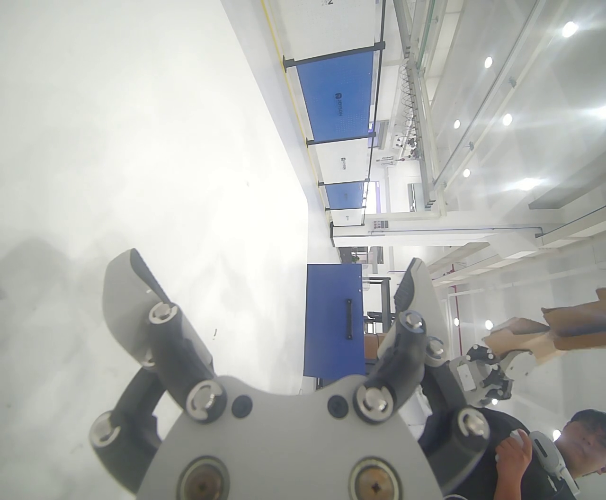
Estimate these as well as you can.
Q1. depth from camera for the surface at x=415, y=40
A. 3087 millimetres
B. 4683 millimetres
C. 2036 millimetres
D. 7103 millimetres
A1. B. 4683 millimetres

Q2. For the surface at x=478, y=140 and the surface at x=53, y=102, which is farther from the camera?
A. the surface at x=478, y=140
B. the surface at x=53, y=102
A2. A. the surface at x=478, y=140

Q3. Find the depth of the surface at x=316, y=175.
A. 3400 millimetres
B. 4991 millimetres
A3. B. 4991 millimetres

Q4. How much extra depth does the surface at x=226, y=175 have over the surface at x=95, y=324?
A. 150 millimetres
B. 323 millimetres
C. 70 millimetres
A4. A. 150 millimetres

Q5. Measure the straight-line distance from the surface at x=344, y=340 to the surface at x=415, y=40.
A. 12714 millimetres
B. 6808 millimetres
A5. B. 6808 millimetres

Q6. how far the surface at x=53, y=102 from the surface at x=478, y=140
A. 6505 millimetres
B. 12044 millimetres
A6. A. 6505 millimetres

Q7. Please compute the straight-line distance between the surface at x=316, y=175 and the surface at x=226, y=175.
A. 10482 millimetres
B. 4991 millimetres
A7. B. 4991 millimetres

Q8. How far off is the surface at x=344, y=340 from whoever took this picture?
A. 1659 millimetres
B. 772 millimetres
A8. B. 772 millimetres

